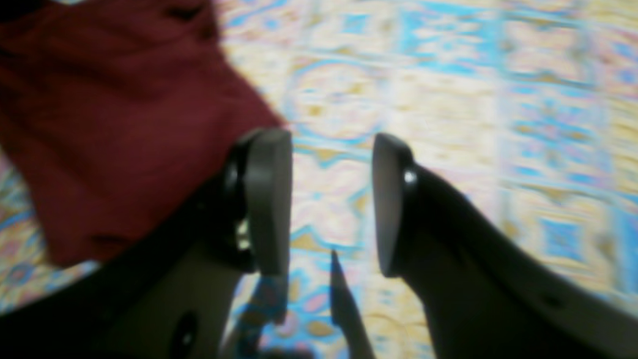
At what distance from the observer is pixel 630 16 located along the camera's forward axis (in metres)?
0.319

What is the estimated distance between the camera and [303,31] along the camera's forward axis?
0.304m

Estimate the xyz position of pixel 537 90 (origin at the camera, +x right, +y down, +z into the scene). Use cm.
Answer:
(19.0, -7.7, 28.5)

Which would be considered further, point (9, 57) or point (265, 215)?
point (9, 57)

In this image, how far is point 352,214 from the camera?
24.3 centimetres

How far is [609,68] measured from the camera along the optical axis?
295 mm

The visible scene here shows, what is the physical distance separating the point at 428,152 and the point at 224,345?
0.198 meters

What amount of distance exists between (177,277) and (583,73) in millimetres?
366

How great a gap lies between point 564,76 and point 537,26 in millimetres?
58

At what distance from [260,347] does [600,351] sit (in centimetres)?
20.2

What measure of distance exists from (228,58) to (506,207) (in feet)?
0.836

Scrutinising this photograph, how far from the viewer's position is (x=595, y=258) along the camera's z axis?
0.233 metres

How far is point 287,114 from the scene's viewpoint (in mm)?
272

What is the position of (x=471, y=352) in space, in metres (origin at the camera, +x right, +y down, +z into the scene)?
(0.031, 0.035, 0.068)

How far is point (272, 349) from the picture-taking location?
211 millimetres

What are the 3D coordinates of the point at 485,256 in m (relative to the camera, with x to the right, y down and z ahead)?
(0.032, 0.015, 0.063)

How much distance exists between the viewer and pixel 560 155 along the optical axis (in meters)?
0.262

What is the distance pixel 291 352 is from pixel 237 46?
0.248m

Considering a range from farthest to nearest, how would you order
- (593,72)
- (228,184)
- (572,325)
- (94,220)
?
(593,72)
(94,220)
(228,184)
(572,325)

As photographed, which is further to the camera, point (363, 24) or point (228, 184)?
point (363, 24)

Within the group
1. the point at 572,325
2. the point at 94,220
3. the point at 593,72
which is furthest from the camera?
the point at 593,72

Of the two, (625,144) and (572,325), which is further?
(625,144)

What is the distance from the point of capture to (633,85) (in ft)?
0.946
